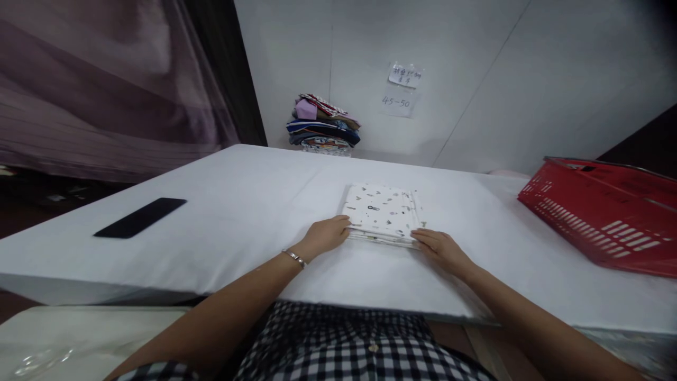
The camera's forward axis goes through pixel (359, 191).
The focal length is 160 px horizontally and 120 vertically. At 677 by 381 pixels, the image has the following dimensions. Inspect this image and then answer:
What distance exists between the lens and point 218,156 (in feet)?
2.491

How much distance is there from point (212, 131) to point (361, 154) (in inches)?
46.53

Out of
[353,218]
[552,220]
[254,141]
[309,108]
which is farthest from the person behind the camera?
[254,141]

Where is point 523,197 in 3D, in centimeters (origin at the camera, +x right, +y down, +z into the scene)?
(71.0, 3.5, 70.9)

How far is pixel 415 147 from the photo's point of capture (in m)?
1.475

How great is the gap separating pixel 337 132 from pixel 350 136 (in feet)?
0.278

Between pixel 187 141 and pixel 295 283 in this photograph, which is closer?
pixel 295 283

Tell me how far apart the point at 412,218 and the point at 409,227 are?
0.041 m

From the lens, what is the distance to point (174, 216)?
1.400 feet

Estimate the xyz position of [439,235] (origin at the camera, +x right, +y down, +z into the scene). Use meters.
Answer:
(0.196, 0.142, 0.399)

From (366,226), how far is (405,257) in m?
0.133

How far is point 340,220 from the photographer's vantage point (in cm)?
38.1

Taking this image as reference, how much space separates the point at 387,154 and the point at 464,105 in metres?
0.716

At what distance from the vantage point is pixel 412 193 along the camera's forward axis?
58.1 cm

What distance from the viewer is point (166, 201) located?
466mm

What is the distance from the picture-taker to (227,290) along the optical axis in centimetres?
24.0

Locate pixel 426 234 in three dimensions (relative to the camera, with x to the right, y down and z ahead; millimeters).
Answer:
(164, 140, 399)

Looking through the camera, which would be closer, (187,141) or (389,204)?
(389,204)

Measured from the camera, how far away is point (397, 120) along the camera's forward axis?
1285mm

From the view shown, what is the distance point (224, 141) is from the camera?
1.386 metres

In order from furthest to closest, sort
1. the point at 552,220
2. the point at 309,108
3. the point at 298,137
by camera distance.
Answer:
the point at 298,137
the point at 309,108
the point at 552,220

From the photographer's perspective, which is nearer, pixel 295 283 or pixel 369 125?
pixel 295 283

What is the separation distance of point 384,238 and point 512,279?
0.329 meters
